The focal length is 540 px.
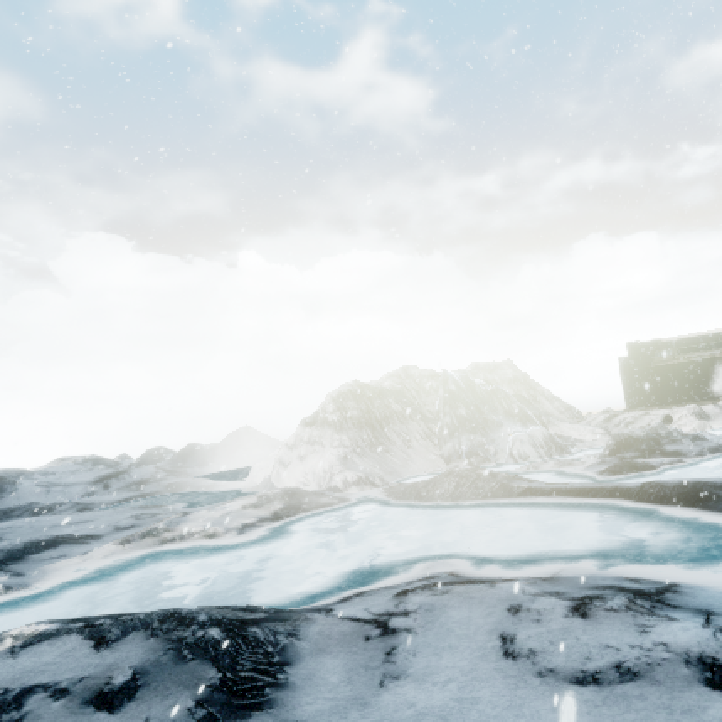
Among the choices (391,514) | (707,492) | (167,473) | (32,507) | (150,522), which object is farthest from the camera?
(167,473)

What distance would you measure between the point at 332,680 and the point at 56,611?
946cm

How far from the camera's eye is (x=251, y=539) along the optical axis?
1698cm

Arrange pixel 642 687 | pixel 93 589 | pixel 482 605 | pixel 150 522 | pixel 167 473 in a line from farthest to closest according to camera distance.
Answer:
pixel 167 473, pixel 150 522, pixel 93 589, pixel 482 605, pixel 642 687

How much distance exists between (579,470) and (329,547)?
10392 mm

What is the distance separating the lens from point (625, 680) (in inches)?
210

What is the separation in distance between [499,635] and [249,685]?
3.02m

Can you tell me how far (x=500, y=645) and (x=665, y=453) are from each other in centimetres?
1677

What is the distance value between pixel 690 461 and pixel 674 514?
24.5 ft

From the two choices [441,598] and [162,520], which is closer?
[441,598]

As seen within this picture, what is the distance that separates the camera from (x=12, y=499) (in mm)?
39903

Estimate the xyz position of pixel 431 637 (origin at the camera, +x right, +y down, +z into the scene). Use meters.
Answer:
(0.97, 3.64, 7.30)

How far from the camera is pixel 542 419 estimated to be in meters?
31.9

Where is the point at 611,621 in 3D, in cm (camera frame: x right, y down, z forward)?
(301, 310, 635)

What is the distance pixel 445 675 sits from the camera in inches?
246

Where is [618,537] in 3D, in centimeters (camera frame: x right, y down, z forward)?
(577, 394, 1175)

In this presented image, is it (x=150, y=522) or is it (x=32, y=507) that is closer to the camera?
(x=150, y=522)

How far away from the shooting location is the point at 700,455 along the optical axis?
61.7 ft

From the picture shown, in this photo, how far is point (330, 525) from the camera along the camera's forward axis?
18191 mm

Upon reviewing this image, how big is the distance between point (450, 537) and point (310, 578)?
3867 mm

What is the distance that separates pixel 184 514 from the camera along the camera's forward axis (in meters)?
20.8

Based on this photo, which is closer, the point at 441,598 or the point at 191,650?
the point at 191,650

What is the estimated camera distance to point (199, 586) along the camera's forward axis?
13663mm
